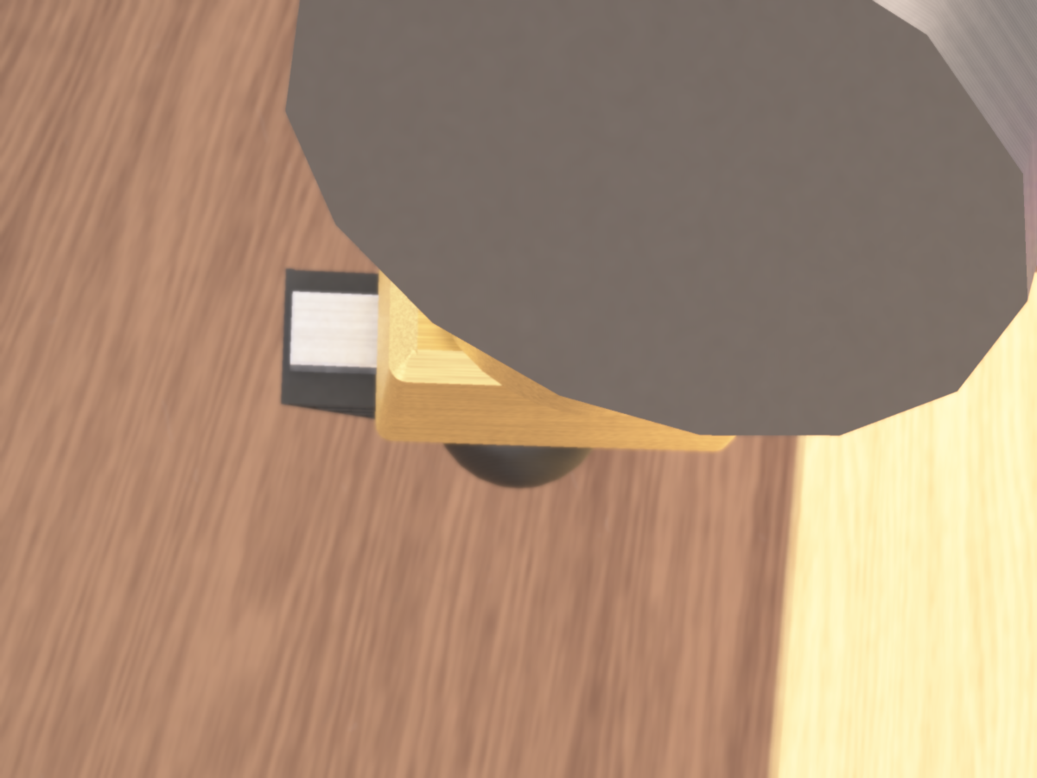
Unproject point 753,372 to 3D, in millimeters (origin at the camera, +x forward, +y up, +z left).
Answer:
(208, 2, -26)

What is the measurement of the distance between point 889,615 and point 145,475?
1001 millimetres

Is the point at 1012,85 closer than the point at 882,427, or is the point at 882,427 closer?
the point at 1012,85

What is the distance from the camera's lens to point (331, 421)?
152.2 centimetres

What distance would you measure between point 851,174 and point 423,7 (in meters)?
0.044

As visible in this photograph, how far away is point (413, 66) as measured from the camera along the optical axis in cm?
18.7

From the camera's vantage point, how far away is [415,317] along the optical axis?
1.028ft

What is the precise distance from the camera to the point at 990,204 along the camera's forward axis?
17.4cm

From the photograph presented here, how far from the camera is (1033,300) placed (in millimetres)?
657

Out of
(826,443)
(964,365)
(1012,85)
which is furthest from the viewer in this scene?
(826,443)

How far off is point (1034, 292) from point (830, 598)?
5.83 inches

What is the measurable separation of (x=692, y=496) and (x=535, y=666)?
0.193 metres

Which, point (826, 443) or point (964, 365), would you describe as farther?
point (826, 443)

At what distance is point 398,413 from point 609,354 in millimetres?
125

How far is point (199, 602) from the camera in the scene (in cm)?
142.8

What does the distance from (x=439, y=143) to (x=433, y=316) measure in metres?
0.031

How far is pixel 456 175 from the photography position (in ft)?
0.650

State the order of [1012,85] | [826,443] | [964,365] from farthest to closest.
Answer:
1. [826,443]
2. [964,365]
3. [1012,85]

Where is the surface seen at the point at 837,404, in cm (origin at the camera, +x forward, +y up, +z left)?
(20.7, -0.2, -3.6)

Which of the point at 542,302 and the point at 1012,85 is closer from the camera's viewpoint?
the point at 1012,85

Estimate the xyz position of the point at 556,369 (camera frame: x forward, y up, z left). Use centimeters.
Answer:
(22.1, 0.2, -0.5)

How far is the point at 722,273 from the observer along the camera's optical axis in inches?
7.71

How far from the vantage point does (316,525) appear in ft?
4.806
